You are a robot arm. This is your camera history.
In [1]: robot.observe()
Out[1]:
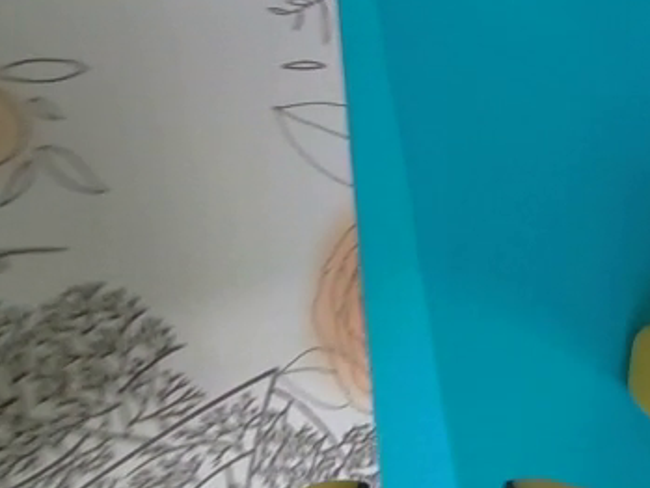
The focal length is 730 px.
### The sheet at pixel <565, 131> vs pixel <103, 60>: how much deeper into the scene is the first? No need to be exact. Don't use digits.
two centimetres

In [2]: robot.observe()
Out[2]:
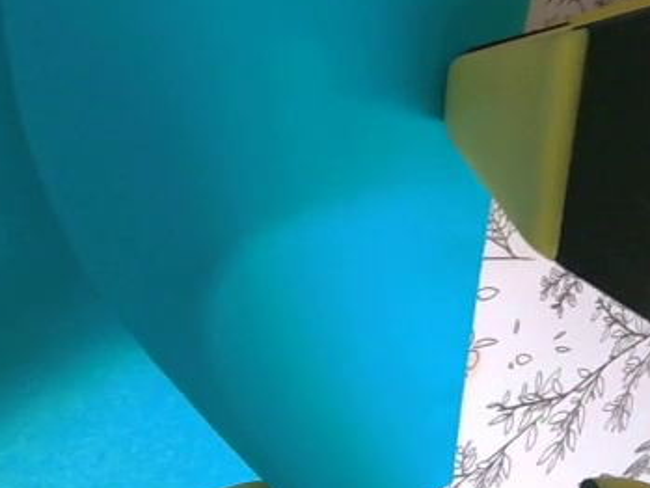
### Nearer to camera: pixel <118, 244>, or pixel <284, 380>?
pixel <118, 244>

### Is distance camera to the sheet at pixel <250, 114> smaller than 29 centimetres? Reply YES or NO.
YES

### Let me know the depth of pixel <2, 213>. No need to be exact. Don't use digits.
ten centimetres

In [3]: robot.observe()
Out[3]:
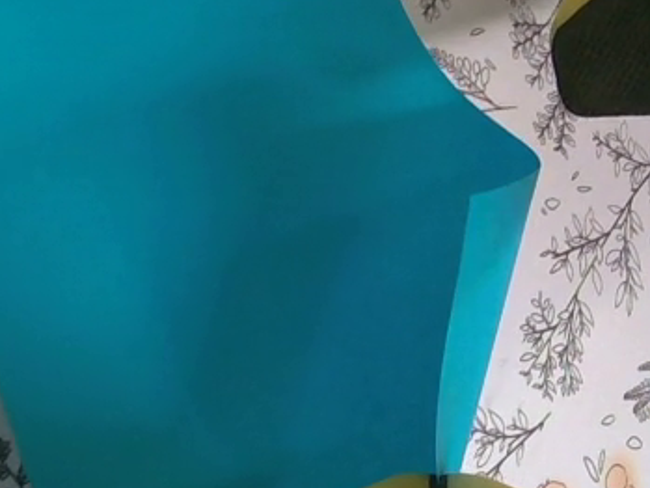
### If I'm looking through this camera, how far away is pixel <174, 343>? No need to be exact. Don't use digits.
twelve centimetres

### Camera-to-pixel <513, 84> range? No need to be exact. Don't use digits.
seventeen centimetres

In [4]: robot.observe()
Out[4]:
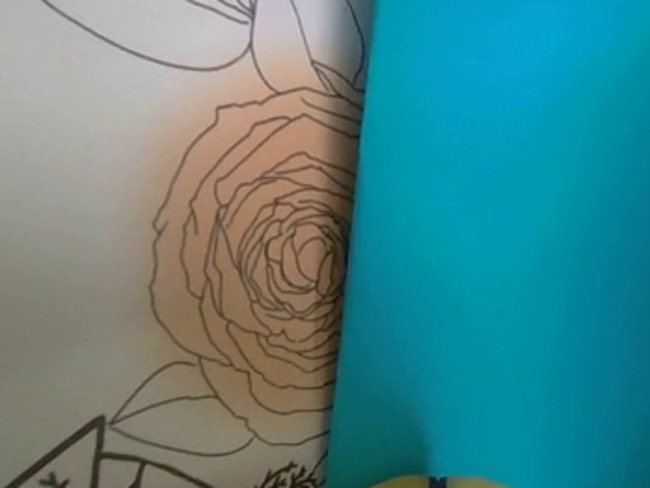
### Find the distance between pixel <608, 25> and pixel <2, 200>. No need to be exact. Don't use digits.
ten centimetres

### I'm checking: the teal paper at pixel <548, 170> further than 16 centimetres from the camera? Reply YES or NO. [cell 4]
NO

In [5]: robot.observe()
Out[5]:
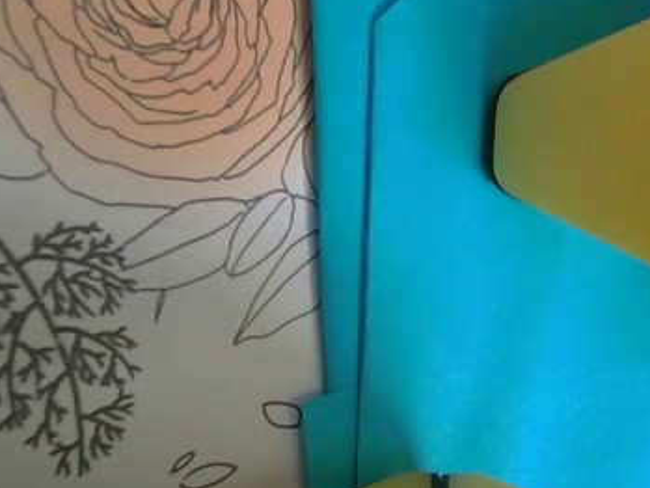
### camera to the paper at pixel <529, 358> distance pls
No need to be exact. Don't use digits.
ten centimetres

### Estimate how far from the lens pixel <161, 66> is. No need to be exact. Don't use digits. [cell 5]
seven centimetres

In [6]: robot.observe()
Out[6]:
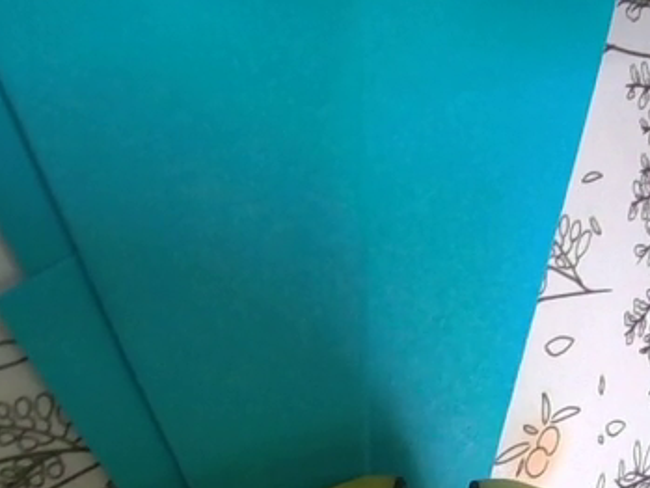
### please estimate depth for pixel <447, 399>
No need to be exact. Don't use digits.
ten centimetres

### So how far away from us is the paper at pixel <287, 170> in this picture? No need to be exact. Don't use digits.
eight centimetres

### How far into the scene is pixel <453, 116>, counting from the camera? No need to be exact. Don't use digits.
ten centimetres

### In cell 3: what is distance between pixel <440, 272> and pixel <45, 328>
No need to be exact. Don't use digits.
seven centimetres

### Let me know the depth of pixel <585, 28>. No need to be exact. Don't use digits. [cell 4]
eleven centimetres

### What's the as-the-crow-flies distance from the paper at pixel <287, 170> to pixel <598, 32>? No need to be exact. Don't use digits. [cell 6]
six centimetres

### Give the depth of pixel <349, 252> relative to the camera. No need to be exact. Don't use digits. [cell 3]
fourteen centimetres

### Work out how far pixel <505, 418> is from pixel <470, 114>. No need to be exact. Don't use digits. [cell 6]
five centimetres

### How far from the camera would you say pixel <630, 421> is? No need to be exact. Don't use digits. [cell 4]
thirteen centimetres

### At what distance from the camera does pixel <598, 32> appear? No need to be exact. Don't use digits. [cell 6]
eleven centimetres

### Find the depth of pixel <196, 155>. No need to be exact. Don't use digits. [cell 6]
eight centimetres

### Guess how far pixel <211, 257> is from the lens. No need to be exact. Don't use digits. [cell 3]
twelve centimetres

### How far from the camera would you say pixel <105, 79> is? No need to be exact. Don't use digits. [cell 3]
twelve centimetres

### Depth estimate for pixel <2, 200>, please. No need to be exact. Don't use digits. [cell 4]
seven centimetres

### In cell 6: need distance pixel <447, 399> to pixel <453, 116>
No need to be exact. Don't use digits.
four centimetres

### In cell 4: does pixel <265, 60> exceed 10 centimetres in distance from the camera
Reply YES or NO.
NO

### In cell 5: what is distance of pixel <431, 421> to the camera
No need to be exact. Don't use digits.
nine centimetres

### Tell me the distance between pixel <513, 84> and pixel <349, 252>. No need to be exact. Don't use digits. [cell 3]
seven centimetres

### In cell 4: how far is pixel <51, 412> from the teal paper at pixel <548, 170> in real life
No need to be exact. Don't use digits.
eight centimetres

